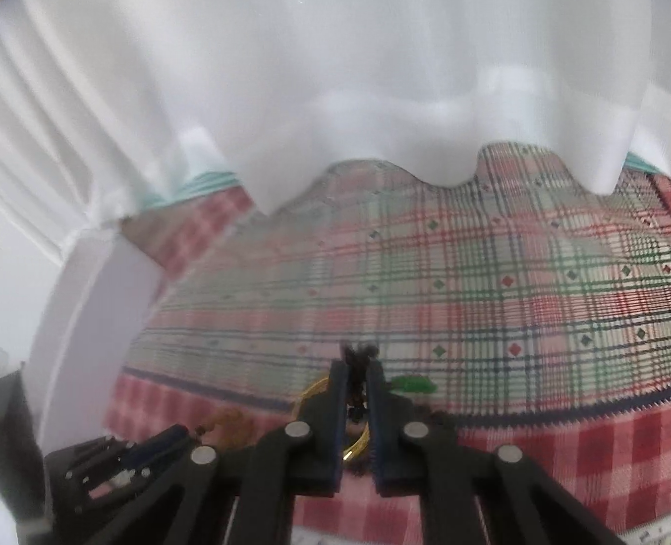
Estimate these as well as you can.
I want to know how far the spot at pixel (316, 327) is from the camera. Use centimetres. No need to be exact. Maybe 24 cm.
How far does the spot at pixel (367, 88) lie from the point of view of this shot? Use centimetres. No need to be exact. The camera is 24 cm from the spot at pixel (367, 88).
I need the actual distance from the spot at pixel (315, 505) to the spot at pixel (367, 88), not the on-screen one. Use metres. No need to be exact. About 0.34 m.
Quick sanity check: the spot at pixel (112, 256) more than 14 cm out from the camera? yep
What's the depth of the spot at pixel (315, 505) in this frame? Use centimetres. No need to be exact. Approximately 17 cm.
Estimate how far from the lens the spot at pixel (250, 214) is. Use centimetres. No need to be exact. Looks like 37 cm.
